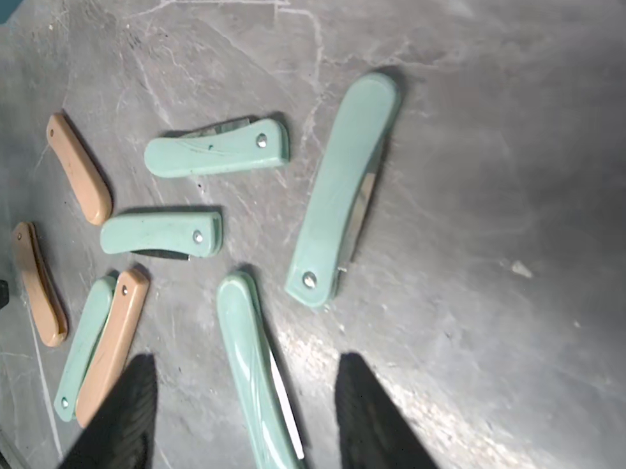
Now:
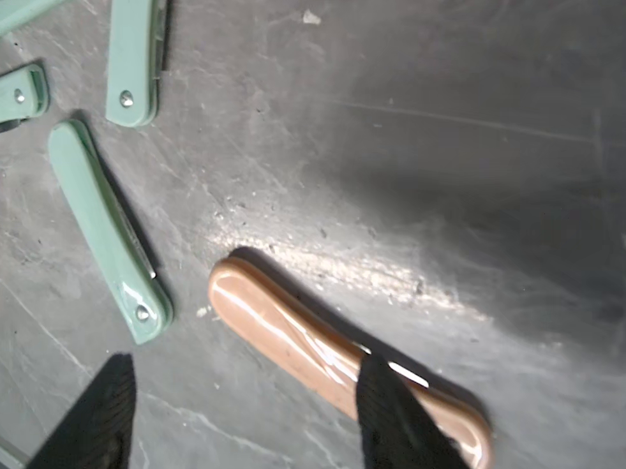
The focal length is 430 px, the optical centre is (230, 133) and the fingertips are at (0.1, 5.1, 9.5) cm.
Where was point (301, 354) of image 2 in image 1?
out of view
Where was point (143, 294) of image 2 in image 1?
out of view
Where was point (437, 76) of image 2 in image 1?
out of view
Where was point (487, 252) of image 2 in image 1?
out of view
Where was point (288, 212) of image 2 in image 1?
[468, 449]
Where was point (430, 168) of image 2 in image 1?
out of view
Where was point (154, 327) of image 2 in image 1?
out of view
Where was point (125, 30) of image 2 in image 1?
[321, 221]
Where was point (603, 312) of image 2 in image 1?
out of view
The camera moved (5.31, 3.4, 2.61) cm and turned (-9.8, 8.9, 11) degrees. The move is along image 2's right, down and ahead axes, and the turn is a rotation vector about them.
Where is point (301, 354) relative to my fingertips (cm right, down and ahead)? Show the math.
Same point in image 1: out of view, so can't triangulate
Depth by eye ≈ 14.3 cm
Right of the camera ≈ 2.4 cm
Down from the camera ≈ 6.9 cm
Offset = (right, down, depth) - fingertips = (2.4, 6.9, 14.3) - (0.1, 5.1, 9.5) = (2.3, 1.8, 4.8) cm
Between the fingers? no
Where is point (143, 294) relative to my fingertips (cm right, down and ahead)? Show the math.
Same point in image 1: out of view, so can't triangulate
Depth by eye ≈ 17.9 cm
Right of the camera ≈ -3.6 cm
Down from the camera ≈ 6.3 cm
Offset = (right, down, depth) - fingertips = (-3.6, 6.3, 17.9) - (0.1, 5.1, 9.5) = (-3.7, 1.2, 8.4) cm
Between the fingers? no
